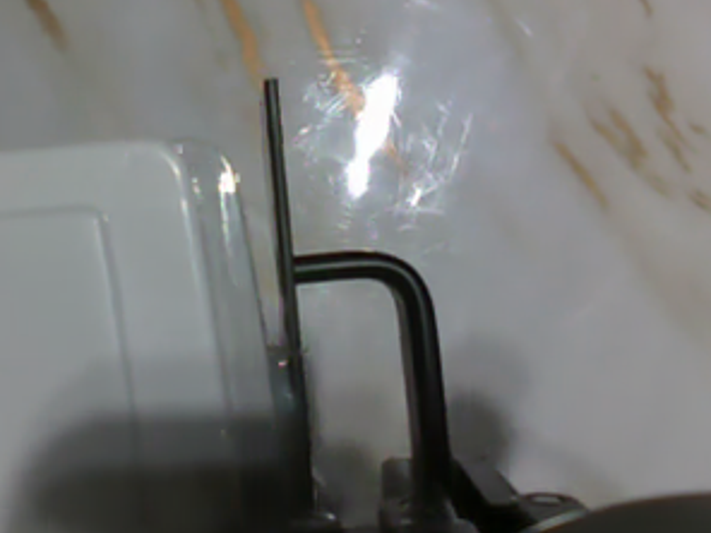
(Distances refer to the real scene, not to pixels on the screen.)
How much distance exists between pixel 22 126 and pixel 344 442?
15.6 centimetres

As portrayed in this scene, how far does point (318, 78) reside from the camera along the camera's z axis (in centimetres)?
37.5

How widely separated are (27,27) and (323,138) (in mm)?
110

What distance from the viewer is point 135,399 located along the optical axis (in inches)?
6.34

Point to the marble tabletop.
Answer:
[385, 123]

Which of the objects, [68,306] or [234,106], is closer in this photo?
[68,306]

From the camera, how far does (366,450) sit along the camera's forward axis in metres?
0.376

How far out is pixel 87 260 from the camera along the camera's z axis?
161 millimetres

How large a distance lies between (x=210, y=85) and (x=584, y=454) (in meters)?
0.180

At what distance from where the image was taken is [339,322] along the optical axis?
0.375m

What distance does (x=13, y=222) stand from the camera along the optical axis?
6.28 inches

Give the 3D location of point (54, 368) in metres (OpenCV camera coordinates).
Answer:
(-0.045, 0.015, 0.160)

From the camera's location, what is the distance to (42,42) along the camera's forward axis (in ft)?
1.204

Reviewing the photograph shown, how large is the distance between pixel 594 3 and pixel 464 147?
0.220 feet

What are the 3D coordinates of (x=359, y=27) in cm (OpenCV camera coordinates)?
(0.1, -8.3, 37.6)

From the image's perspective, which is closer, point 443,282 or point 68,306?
point 68,306

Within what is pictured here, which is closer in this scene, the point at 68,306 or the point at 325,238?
the point at 68,306

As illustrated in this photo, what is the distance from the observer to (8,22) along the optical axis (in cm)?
36.6
